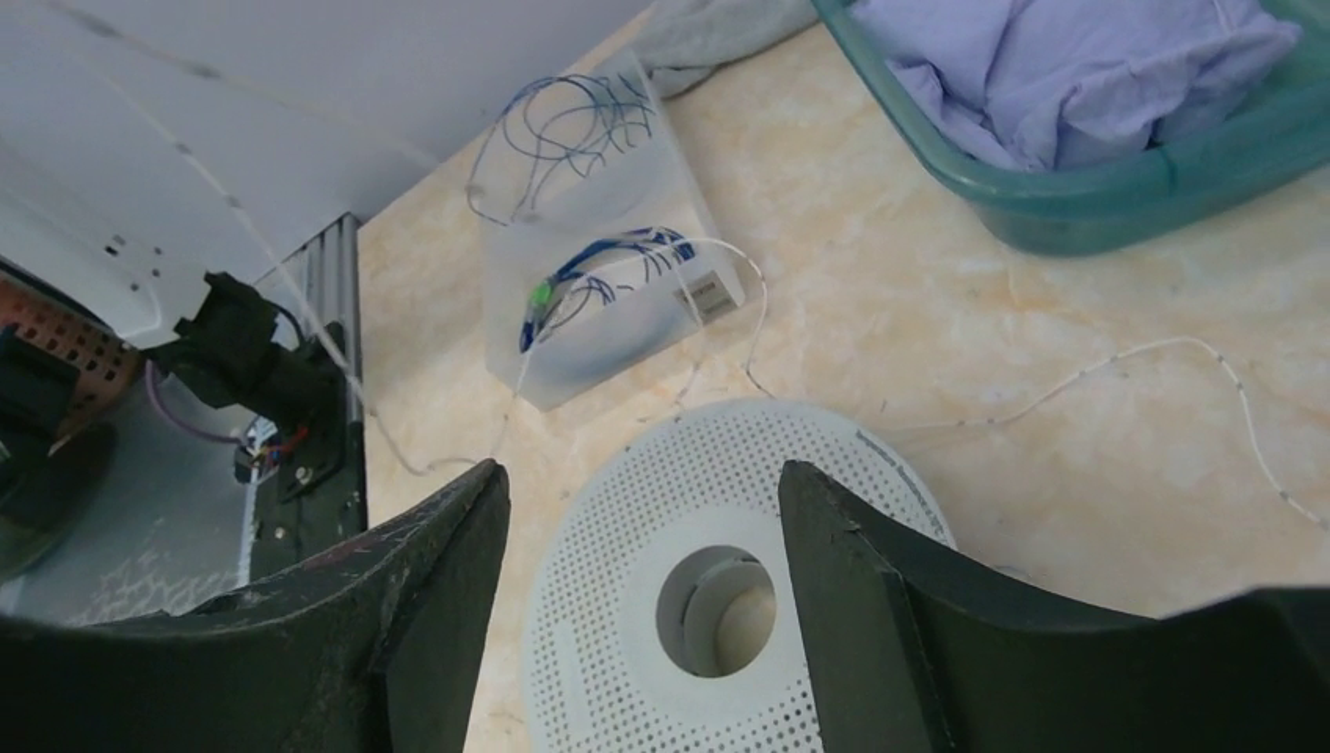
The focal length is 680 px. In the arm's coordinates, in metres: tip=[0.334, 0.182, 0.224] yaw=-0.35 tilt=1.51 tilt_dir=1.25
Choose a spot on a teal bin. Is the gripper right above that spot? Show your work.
Teal bin: at (1068, 212)
Going straight down, the gripper lands at: (858, 678)
Error right in the image ≈ 0.136 m
Error up in the image ≈ 0.157 m
Image right, in the arm's axes = (cos(yaw), sin(yaw)) = (cos(-0.35), sin(-0.35)) = (0.939, -0.343)
Image up, in the arm's axes = (-sin(yaw), cos(yaw)) = (0.343, 0.939)
Move = error right × image right + error up × image up = 0.136 × (0.939, -0.343) + 0.157 × (0.343, 0.939) = (0.182, 0.101) m
Goal = tip + move = (0.334, 0.182) + (0.182, 0.101) = (0.516, 0.283) m
Distance to move = √(0.182² + 0.101²) = 0.208 m
Lined up (within 0.02 m)? 0.208 ≥ 0.02, so no
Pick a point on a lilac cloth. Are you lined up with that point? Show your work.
Lilac cloth: at (1050, 82)
Going straight down, the gripper lands at: (858, 678)
Error right in the image ≈ 0.160 m
Error up in the image ≈ 0.258 m
Image right, in the arm's axes = (cos(yaw), sin(yaw)) = (cos(-0.35), sin(-0.35)) = (0.939, -0.343)
Image up, in the arm's axes = (-sin(yaw), cos(yaw)) = (0.343, 0.939)
Move = error right × image right + error up × image up = 0.160 × (0.939, -0.343) + 0.258 × (0.343, 0.939) = (0.239, 0.187) m
Goal = tip + move = (0.334, 0.182) + (0.239, 0.187) = (0.573, 0.369) m
Distance to move = √(0.239² + 0.187²) = 0.303 m
Lined up (within 0.02 m)? 0.303 ≥ 0.02, so no
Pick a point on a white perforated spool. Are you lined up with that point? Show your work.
White perforated spool: at (676, 498)
Going straight down, the gripper lands at: (858, 678)
Error right in the image ≈ -0.058 m
Error up in the image ≈ 0.072 m
Image right, in the arm's axes = (cos(yaw), sin(yaw)) = (cos(-0.35), sin(-0.35)) = (0.939, -0.343)
Image up, in the arm's axes = (-sin(yaw), cos(yaw)) = (0.343, 0.939)
Move = error right × image right + error up × image up = -0.058 × (0.939, -0.343) + 0.072 × (0.343, 0.939) = (-0.030, 0.088) m
Goal = tip + move = (0.334, 0.182) + (-0.030, 0.088) = (0.304, 0.270) m
Distance to move = √((-0.030)² + 0.088²) = 0.093 m
Lined up (within 0.02 m)? 0.093 ≥ 0.02, so no
